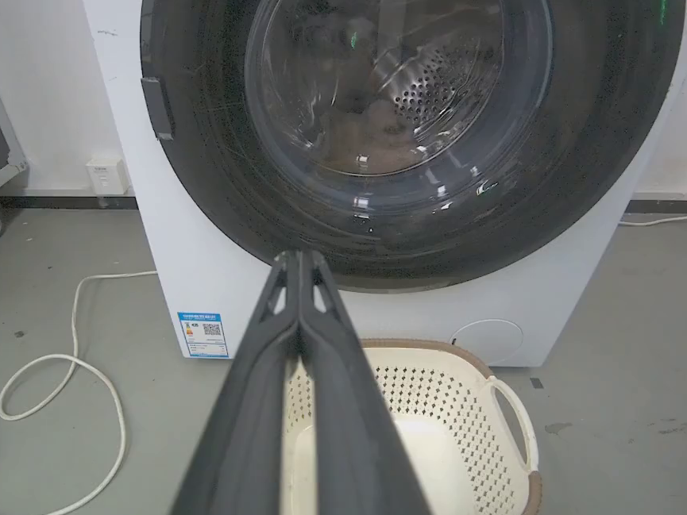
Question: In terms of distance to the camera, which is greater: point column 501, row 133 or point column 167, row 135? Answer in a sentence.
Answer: I'd go with point column 501, row 133.

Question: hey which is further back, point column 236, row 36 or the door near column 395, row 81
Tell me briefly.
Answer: The door near column 395, row 81, I'd say.

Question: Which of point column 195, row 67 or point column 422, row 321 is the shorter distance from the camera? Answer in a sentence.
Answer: Point column 195, row 67 is the nearer one.

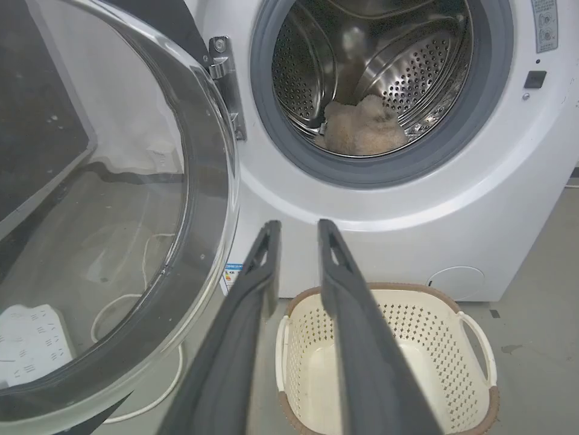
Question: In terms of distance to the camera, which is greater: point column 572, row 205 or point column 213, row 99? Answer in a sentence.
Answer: I'd go with point column 572, row 205.

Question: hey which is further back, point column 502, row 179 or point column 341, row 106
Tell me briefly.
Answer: Point column 341, row 106, I'd say.

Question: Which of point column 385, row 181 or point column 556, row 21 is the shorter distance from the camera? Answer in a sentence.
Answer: Point column 556, row 21 is the nearer one.

